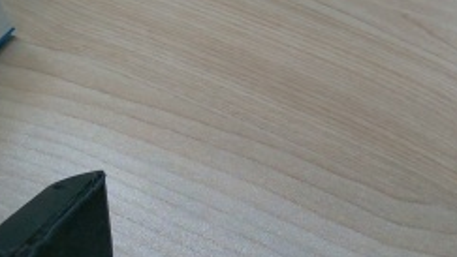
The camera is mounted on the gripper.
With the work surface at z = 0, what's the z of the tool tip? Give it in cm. about 3.5 cm
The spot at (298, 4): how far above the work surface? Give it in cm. about 0.0 cm
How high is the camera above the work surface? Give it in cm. about 13.6 cm
